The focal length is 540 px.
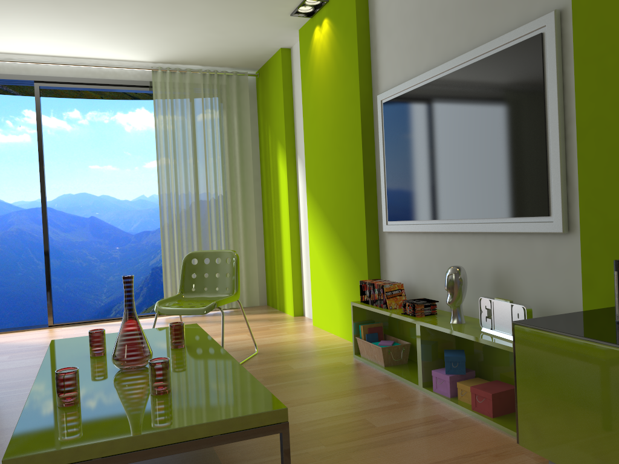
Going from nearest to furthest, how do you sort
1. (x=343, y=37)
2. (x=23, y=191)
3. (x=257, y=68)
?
(x=343, y=37), (x=257, y=68), (x=23, y=191)

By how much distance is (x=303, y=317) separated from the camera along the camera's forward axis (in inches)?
206

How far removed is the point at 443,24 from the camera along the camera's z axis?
118 inches

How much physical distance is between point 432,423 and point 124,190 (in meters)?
10.2

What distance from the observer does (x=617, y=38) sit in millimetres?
1910

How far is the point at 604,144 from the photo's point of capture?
1979 millimetres

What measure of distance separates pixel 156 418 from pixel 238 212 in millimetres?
4266

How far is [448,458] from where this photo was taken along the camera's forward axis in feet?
6.78

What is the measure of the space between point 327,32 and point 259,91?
6.24 ft

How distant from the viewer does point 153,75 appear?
5.54 metres

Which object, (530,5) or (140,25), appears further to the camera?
(140,25)

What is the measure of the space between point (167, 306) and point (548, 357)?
2611 millimetres

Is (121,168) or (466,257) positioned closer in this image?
(466,257)

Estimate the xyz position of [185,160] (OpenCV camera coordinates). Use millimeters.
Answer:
(-1307, -754, 5642)

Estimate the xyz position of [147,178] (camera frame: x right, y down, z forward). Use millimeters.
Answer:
(-3479, -1147, 11492)

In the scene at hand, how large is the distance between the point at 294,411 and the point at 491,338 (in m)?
1.02

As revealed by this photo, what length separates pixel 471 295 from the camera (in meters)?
2.90

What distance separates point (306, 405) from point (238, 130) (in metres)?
3.75

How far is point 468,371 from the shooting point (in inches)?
108

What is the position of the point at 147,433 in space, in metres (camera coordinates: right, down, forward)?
(-0.47, 0.59, 1.56)

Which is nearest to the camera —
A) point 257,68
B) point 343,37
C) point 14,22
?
point 343,37

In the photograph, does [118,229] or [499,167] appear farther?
[118,229]

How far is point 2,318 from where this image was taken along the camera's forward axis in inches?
411
